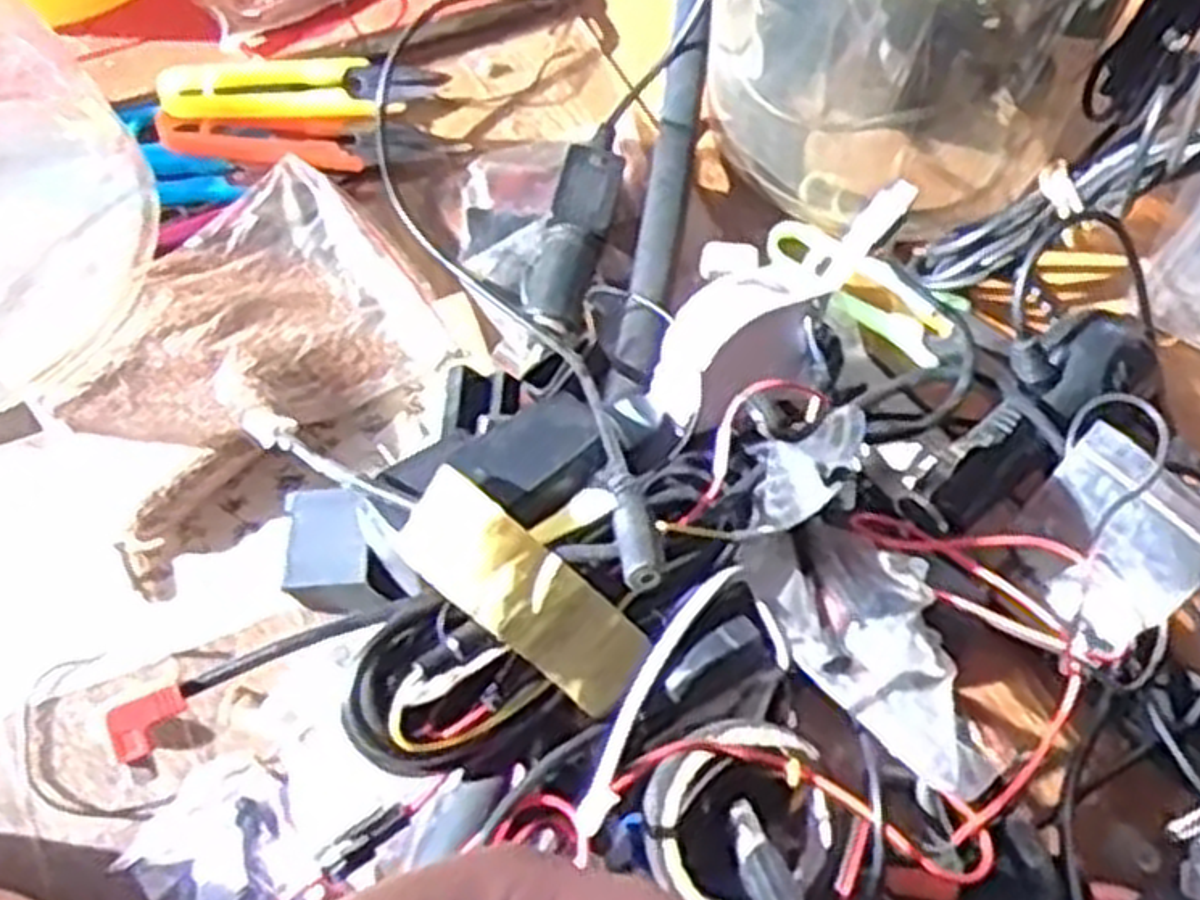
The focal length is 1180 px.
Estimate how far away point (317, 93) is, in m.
0.41
